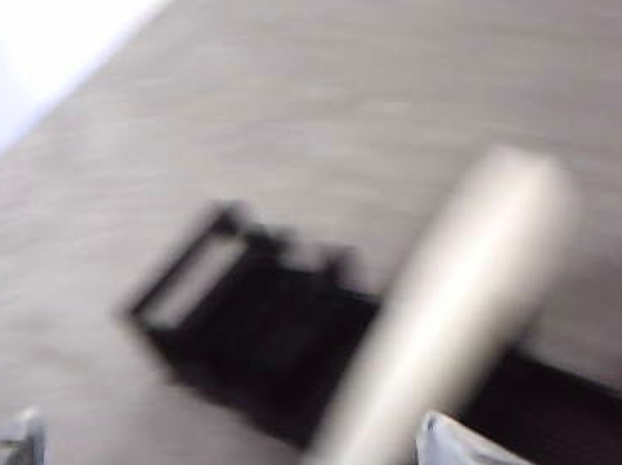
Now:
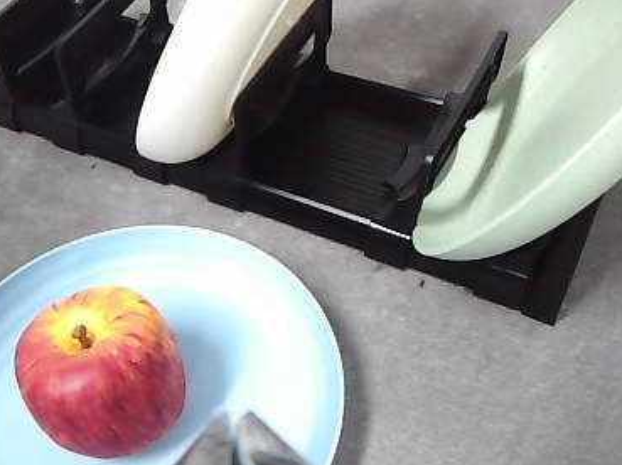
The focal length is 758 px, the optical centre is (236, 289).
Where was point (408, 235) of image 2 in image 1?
out of view
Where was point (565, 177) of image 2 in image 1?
out of view
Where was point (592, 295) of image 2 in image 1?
out of view
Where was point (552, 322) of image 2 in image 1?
out of view
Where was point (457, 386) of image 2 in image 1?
out of view
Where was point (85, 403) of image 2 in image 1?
out of view
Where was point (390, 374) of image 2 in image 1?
out of view
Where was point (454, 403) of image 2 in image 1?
out of view
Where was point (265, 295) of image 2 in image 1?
out of view
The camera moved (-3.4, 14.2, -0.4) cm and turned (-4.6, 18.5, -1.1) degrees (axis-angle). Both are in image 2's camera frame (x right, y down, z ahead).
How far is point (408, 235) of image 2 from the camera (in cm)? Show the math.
Same point in image 1: out of view, so can't triangulate
Depth by eye ≈ 38.8 cm
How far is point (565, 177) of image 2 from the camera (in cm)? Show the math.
Same point in image 1: out of view, so can't triangulate
Depth by eye ≈ 26.0 cm
